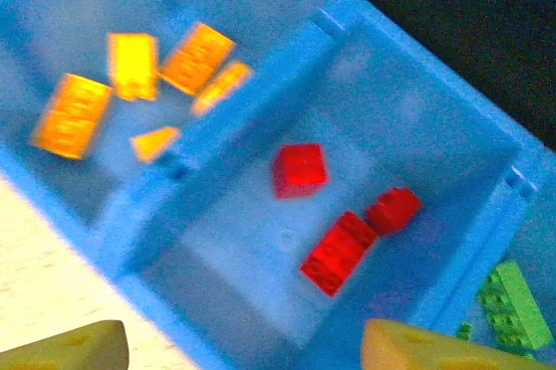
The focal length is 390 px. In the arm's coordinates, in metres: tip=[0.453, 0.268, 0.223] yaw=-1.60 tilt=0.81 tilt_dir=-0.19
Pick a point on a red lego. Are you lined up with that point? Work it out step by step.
Red lego: at (300, 175)
Going straight down, the gripper lands at: (202, 335)
Offset right in the image ≈ 0.070 m
Offset up in the image ≈ 0.112 m
Image right, in the arm's axes = (cos(yaw), sin(yaw)) = (cos(-1.60), sin(-1.60)) = (-0.029, -1.000)
Image up, in the arm's axes = (-sin(yaw), cos(yaw)) = (1.000, -0.029)
Move = offset right · image right + offset up · image up = 0.070 · (-0.029, -1.000) + 0.112 · (1.000, -0.029) = (0.110, -0.073) m
Target = tip + move = (0.453, 0.268) + (0.110, -0.073) = (0.563, 0.195) m
Distance to move = √(0.110² + (-0.073)²) = 0.132 m
Lined up (within 0.02 m)? 0.132 ≥ 0.02, so no
